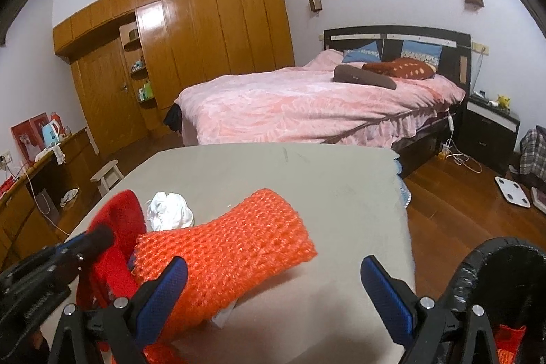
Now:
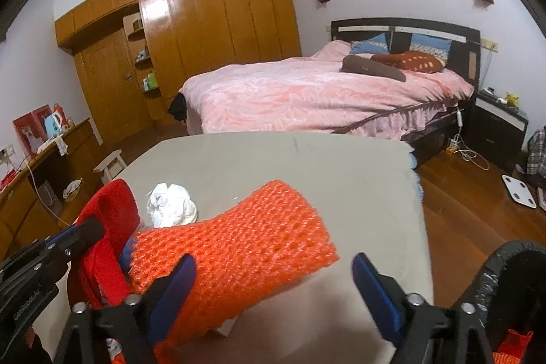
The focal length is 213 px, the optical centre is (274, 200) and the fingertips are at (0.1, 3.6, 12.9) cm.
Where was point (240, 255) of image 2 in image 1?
[232, 253]
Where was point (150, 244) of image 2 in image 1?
[152, 245]
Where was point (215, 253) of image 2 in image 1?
[210, 252]
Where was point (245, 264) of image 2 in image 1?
[236, 259]
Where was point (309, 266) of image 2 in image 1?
[291, 260]
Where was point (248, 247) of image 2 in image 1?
[239, 245]
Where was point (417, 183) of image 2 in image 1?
[401, 188]
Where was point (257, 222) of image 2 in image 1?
[247, 224]
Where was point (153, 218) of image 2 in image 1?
[153, 224]
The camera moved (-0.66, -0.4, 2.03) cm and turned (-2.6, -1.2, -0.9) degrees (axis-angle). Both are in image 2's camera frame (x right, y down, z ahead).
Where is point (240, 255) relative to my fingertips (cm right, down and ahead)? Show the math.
Match in image 1: (232, 253)
Lens distortion: small
With the camera's turn undone = (232, 253) rotated by (2.6, 1.2, 0.9) degrees = (236, 242)
Disparity in y = 242 - 255 = -13 px
Pixels from centre = 242 - 200 = 42 px
Depth = (focal length · move down - pixels from centre · move ahead) / disparity = (213 · (-0.4) - 42 · 2.03) / (-13) = (-85.2 - 85.26) / (-13) = -170.46 / (-13) = 13.1 cm
Right of the camera ≈ -2.2 cm
Down from the camera ≈ 3.5 cm
Offset = (right, down, depth) - fingertips = (-2.2, 3.5, 13.1) - (0.1, 3.6, 12.9) = (-2.3, -0.1, 0.2) cm
Would closing now pinch that exact spot? maybe
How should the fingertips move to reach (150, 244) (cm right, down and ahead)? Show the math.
Match in image 1: (152, 245)
Lens distortion: significant, but it mostly cancels in the depth
With the camera's turn undone = (152, 245) rotated by (2.6, 1.2, 0.9) degrees = (158, 233)
Disparity in y = 233 - 244 = -11 px
Pixels from centre = 233 - 200 = 33 px
Depth = (focal length · move down - pixels from centre · move ahead) / disparity = (213 · (-0.4) - 33 · 2.03) / (-11) = (-85.2 - 66.99) / (-11) = -152.19 / (-11) = 13.8 cm
Right of the camera ≈ -9.4 cm
Down from the camera ≈ 3.3 cm
Offset = (right, down, depth) - fingertips = (-9.4, 3.3, 13.8) - (0.1, 3.6, 12.9) = (-9.5, -0.3, 0.9) cm
Would closing now pinch that exact spot? no
